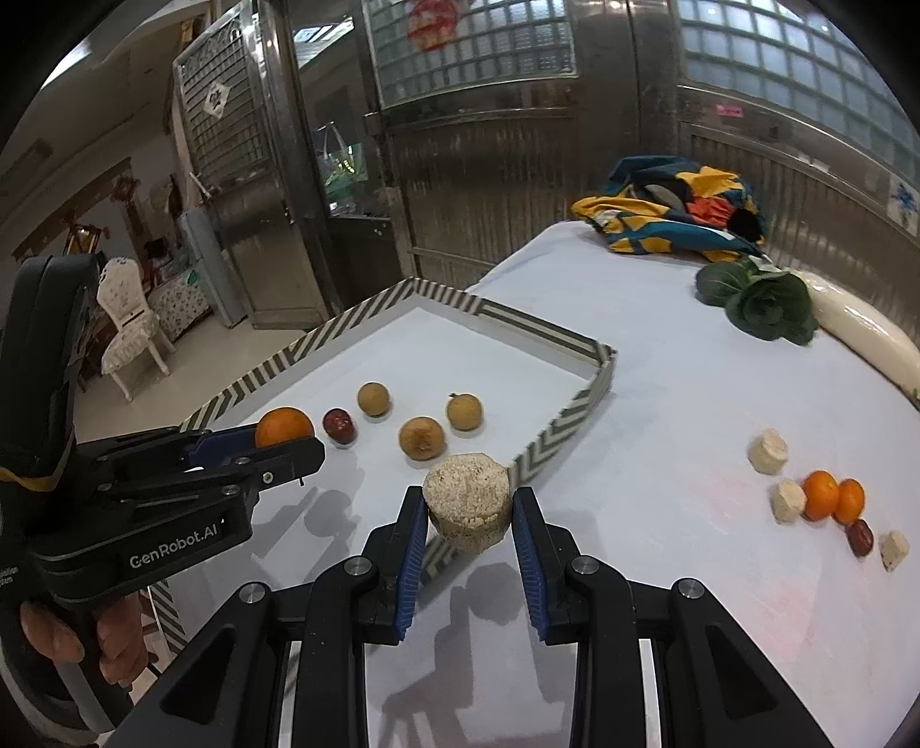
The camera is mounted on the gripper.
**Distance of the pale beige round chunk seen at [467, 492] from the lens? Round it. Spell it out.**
Eleven centimetres.

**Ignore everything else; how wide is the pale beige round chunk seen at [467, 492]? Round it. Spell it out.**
Three centimetres.

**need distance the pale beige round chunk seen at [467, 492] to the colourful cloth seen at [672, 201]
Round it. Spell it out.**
Fifty-nine centimetres.

